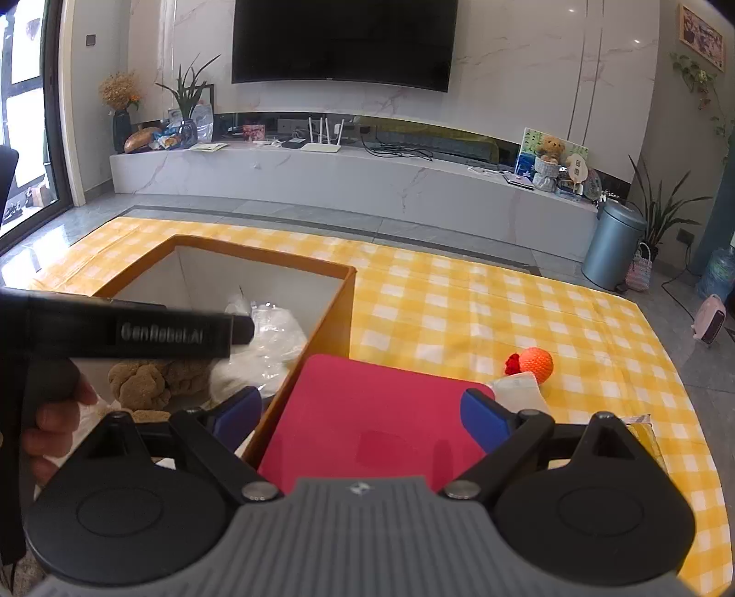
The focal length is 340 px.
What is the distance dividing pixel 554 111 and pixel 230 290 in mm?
1757

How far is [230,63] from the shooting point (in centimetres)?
149.3

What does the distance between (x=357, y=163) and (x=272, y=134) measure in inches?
24.80

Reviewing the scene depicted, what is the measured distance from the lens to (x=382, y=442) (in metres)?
0.155

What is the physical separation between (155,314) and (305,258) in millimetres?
196

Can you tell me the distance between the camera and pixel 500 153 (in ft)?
5.068

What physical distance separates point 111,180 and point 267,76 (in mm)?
1498

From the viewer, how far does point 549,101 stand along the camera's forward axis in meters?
1.290

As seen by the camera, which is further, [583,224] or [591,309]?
[583,224]

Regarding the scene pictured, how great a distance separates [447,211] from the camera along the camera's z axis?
155.1 centimetres

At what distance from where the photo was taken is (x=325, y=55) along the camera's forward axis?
4.396 ft

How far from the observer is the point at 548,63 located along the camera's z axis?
1170 millimetres

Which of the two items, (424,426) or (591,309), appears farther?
(591,309)

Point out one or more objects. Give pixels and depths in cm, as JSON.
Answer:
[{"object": "grey bin", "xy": [613, 245], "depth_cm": 122.7}, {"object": "crinkly yellow packet", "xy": [646, 436], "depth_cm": 23.9}, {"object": "tablecloth", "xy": [459, 313], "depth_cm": 42.5}, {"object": "red flower", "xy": [533, 362], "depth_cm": 31.4}, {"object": "box", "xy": [257, 266], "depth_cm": 31.1}, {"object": "white packet", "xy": [517, 389], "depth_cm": 27.1}]

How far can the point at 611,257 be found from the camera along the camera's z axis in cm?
125.6

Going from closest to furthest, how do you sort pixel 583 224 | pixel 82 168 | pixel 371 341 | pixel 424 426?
pixel 424 426 < pixel 371 341 < pixel 583 224 < pixel 82 168

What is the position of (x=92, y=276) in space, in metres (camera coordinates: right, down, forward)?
(-0.432, -0.051, 0.424)

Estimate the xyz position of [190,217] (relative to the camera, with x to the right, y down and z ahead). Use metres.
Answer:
(-0.865, -0.456, 1.539)
